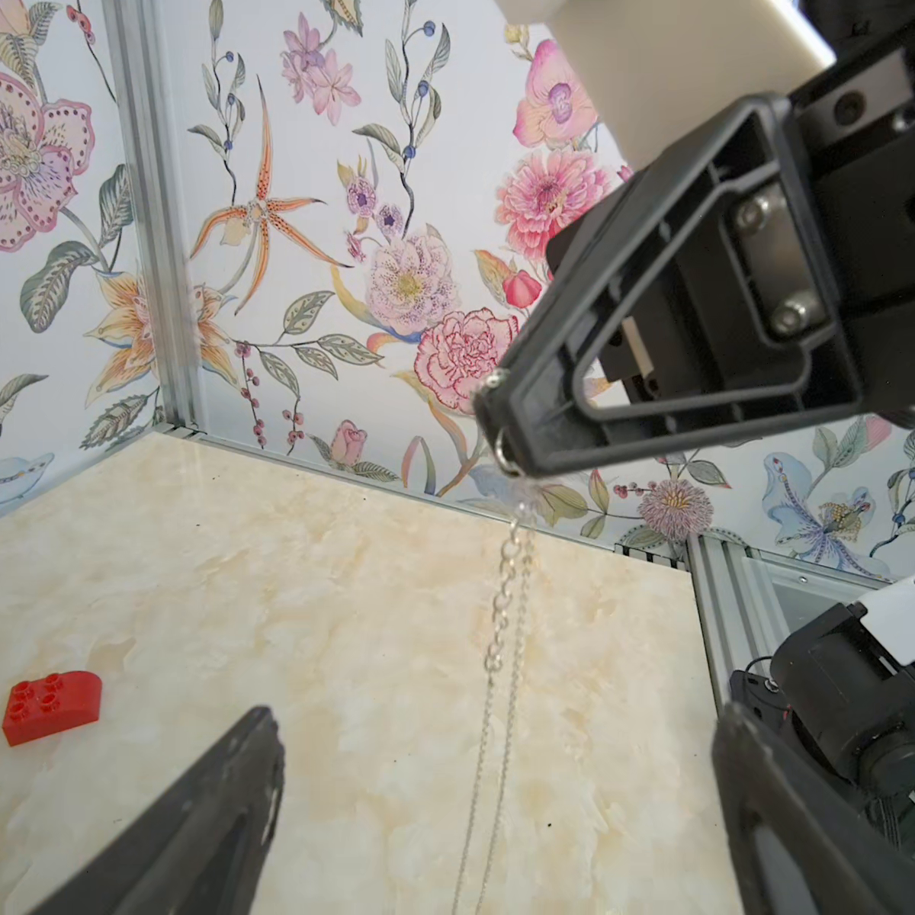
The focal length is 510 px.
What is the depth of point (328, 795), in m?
0.34
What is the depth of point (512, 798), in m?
0.36
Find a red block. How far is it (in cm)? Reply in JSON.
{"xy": [56, 703], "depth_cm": 34.6}
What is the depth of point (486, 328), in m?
0.62
